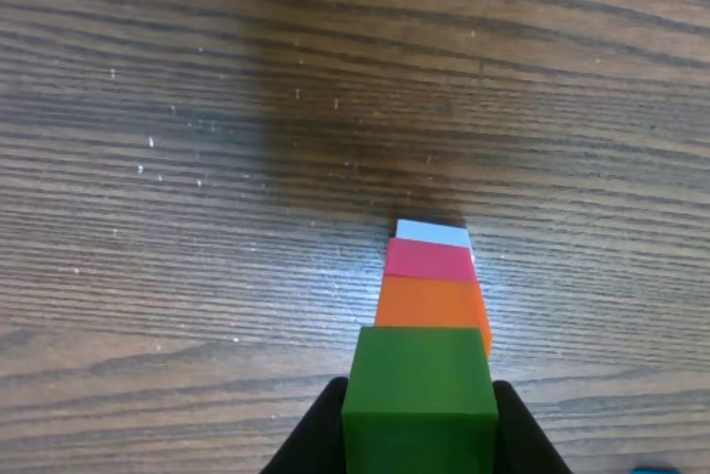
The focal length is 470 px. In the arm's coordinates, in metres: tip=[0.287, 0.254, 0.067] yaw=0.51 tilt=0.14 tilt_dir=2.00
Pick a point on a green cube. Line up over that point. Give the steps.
Green cube: at (421, 416)
Going straight down, the gripper lands at: (418, 406)
Gap right in the image ≈ 0.000 m
Gap up in the image ≈ 0.013 m (measured in the arm's xy plane; from this camera angle, the point appears below the landing spot)
Image right, in the arm's axes = (cos(yaw), sin(yaw)) = (cos(0.51), sin(0.51)) = (0.873, 0.488)
Image up, in the arm's axes = (-sin(yaw), cos(yaw)) = (-0.488, 0.873)
Move = gap right * image right + gap up * image up = 0.000 * (0.873, 0.488) + 0.013 * (-0.488, 0.873) = (-0.006, 0.011) m
New position = tip + move = (0.287, 0.254) + (-0.006, 0.011) = (0.281, 0.265) m
Length of the move = sqrt((-0.006)^2 + 0.011^2) = 0.013 m
Already lined up (within 0.02 m)? 0.013 < 0.02, so yes
